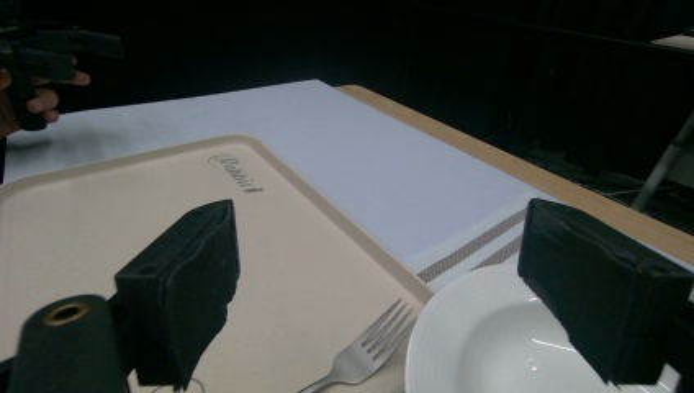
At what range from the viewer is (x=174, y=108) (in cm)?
56.6

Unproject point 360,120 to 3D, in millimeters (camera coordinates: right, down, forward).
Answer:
(23, -122, 573)

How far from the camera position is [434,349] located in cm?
20.3

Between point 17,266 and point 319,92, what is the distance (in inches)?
20.53

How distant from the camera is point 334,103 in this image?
0.629 metres

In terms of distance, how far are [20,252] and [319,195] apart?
0.251 m

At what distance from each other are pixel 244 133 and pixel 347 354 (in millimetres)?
368

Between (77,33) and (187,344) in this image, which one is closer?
(187,344)

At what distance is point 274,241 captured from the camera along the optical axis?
31.7 cm

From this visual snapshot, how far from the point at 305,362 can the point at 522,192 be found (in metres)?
0.327

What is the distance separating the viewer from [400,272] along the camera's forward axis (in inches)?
11.16

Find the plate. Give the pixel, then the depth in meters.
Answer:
(491, 344), 0.225 meters

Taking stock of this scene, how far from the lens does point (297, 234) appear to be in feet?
1.068

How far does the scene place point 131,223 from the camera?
0.323 m

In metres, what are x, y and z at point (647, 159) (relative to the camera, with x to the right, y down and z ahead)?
(1.229, -0.149, 1.442)

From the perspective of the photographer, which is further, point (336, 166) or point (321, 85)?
point (321, 85)

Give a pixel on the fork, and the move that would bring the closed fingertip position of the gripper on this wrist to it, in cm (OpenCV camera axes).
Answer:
(365, 361), offset (0.4, 9.8, 11.3)

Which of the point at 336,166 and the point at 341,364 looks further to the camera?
the point at 336,166

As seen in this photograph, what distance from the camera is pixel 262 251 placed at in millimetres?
305
